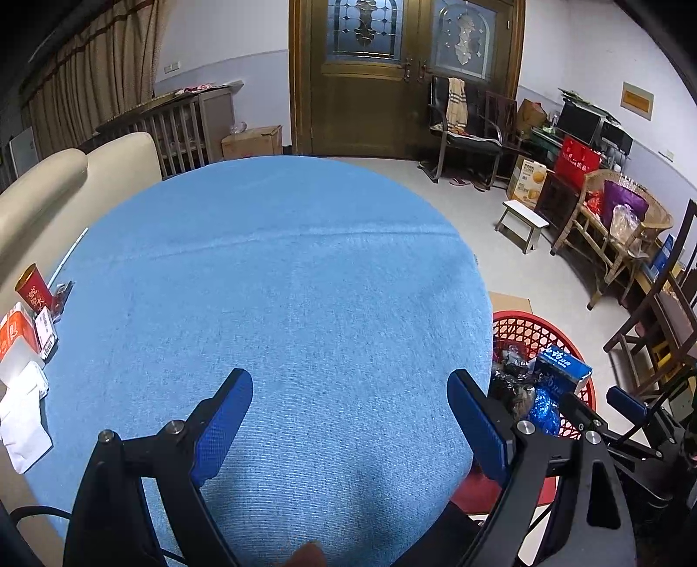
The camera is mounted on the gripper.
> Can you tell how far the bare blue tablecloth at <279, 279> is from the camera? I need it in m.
Looks like 0.277 metres.
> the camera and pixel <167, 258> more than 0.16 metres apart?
yes
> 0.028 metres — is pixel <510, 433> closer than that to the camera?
no
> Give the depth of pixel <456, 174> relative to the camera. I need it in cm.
Somewhere near 224.6 centimetres.
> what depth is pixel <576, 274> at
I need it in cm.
It's about 131.8 centimetres away.
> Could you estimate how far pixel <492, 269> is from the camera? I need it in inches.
The depth is 51.0 inches.
